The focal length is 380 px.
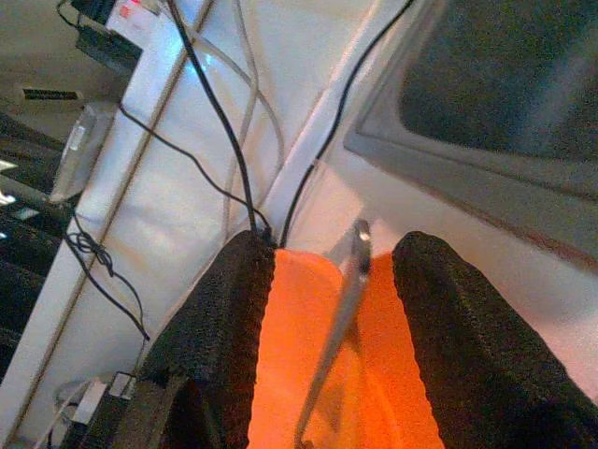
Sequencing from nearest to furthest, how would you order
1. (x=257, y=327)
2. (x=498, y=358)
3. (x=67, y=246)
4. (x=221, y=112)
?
(x=498, y=358)
(x=257, y=327)
(x=221, y=112)
(x=67, y=246)

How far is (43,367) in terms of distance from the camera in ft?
1.790

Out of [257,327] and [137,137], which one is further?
[137,137]

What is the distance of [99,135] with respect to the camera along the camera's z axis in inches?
16.40

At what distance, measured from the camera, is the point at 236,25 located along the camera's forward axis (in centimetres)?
40.1

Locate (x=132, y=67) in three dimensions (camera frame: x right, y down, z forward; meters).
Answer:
(-0.203, -0.197, 0.460)

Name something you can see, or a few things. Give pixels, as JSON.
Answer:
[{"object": "metal utensil", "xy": [342, 308]}]

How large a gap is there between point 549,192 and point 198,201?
1.314 ft

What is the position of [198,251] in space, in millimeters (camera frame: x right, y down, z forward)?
(-132, 30, 503)

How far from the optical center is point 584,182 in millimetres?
134

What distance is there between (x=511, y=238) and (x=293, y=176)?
346 mm

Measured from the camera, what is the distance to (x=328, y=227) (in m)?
0.364

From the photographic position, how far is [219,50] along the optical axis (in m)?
0.411

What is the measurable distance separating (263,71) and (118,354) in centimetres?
43.7

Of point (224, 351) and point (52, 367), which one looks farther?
point (52, 367)

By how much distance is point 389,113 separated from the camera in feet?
1.153

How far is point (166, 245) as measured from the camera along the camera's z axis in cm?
49.4

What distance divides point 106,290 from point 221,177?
221mm
